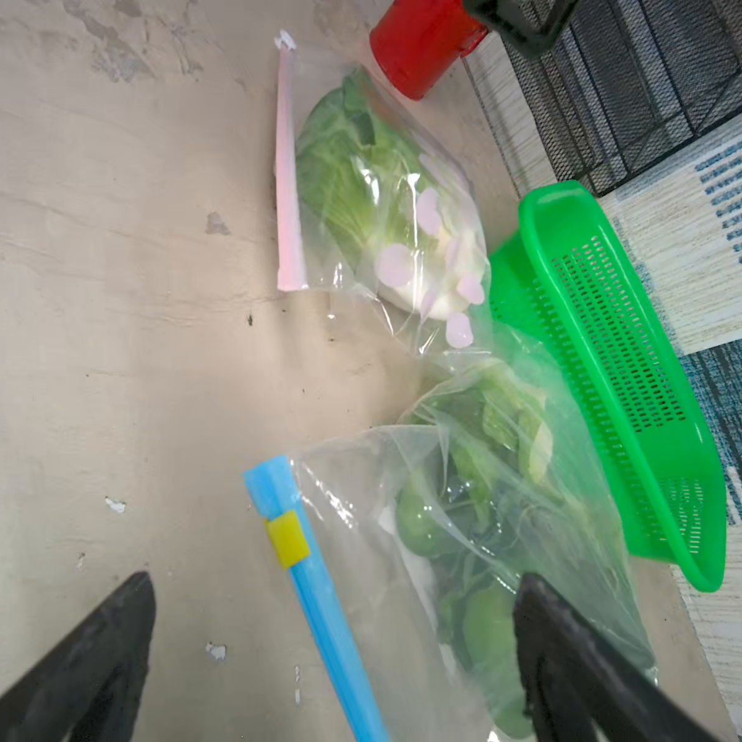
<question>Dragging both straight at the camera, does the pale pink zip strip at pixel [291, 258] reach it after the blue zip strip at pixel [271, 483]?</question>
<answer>Yes</answer>
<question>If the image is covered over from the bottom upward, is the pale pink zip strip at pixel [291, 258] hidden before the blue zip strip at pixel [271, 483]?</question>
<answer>No</answer>
